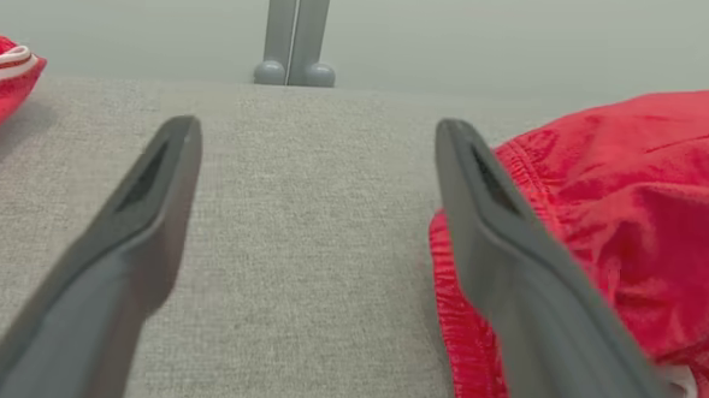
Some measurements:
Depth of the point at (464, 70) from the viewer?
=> 794 mm
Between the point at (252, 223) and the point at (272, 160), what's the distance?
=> 57 mm
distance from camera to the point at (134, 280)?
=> 77 mm
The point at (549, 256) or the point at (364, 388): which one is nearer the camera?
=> the point at (549, 256)
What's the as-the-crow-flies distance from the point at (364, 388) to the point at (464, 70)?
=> 626 mm
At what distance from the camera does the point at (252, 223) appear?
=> 293 mm
